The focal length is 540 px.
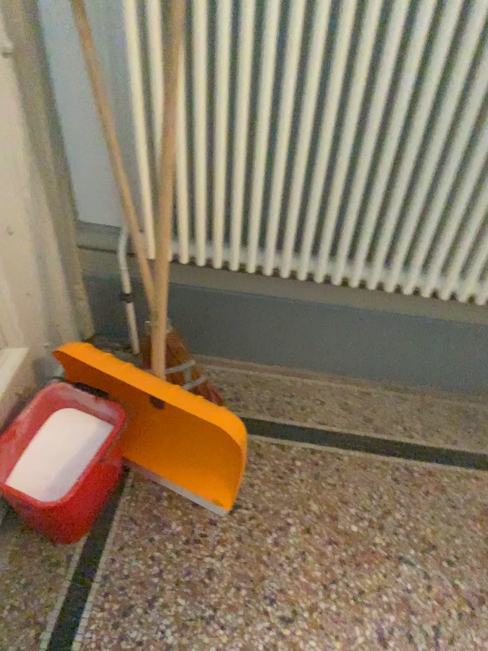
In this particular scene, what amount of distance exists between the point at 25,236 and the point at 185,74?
1.78ft

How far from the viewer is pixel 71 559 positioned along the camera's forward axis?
4.28 feet

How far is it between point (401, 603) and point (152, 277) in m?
0.95

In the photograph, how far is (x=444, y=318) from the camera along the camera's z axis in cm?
152

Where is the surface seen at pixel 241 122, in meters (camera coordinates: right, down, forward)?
(0.00, -0.43, 1.17)

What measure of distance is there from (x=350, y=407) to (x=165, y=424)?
59 centimetres

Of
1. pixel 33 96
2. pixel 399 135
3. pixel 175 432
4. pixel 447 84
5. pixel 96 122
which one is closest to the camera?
pixel 447 84

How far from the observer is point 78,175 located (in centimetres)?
145

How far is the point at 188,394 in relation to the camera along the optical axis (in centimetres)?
128

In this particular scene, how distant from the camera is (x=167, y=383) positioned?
130 centimetres

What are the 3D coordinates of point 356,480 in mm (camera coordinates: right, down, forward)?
(312, 447, 1488)

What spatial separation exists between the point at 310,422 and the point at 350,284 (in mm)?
446

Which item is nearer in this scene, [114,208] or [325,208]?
[325,208]

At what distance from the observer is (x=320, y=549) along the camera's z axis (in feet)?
4.42

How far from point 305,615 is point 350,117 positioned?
111 centimetres

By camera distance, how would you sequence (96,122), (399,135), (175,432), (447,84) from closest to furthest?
(447,84), (399,135), (96,122), (175,432)

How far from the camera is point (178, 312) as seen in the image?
5.51 ft

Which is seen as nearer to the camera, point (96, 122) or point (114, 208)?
point (96, 122)

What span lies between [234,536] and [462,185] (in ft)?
3.29

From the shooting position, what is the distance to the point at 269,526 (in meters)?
1.39

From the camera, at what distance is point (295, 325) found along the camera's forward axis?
1641 mm

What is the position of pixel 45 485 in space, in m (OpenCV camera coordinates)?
(-0.47, 0.40, 1.29)

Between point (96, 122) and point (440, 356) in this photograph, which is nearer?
point (96, 122)
